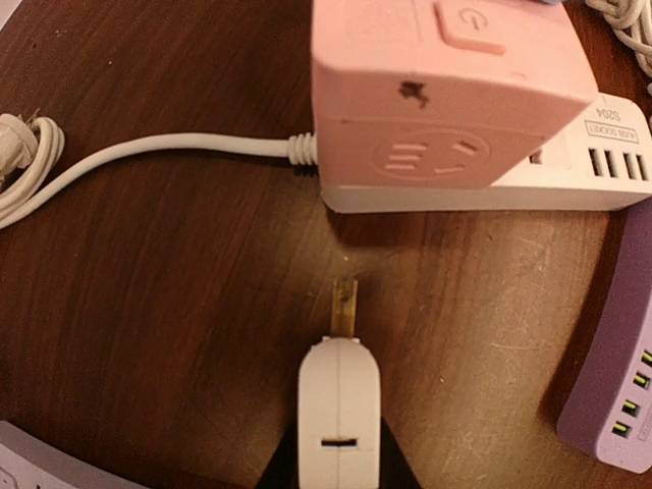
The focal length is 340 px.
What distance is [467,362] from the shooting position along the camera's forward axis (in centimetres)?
12.9

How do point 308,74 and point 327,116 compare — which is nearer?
point 327,116

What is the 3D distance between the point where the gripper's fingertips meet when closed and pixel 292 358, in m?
0.044

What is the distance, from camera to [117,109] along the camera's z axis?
153 mm

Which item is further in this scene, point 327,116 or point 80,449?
point 80,449

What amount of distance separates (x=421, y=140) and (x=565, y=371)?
0.127 metres

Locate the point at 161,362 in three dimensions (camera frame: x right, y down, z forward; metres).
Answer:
(-0.077, 0.048, 0.133)

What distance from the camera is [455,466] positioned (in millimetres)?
122

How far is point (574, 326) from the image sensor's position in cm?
12.8

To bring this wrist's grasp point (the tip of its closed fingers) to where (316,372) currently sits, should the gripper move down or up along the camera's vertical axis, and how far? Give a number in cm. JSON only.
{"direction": "up", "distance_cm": 2.9}

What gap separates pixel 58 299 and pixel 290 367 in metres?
0.130

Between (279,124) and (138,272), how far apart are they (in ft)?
0.308

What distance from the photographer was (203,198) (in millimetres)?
143

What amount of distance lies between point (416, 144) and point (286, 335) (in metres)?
0.090

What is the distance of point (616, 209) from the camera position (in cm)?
13.3

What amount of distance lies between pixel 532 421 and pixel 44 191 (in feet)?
0.892

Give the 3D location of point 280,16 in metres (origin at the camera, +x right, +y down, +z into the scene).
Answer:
(-0.030, -0.131, 0.157)

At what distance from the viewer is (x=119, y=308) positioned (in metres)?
0.138

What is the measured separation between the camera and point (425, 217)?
0.138 metres

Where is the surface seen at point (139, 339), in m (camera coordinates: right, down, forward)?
(-0.089, 0.039, 0.135)

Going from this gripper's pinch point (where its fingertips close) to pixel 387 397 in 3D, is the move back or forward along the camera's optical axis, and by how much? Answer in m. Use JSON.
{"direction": "forward", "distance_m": 0.035}

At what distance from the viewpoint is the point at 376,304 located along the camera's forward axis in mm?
134

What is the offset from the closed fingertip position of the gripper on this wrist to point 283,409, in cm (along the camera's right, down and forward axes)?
(-2.2, 1.0, 3.6)

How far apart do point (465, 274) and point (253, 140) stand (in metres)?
0.105
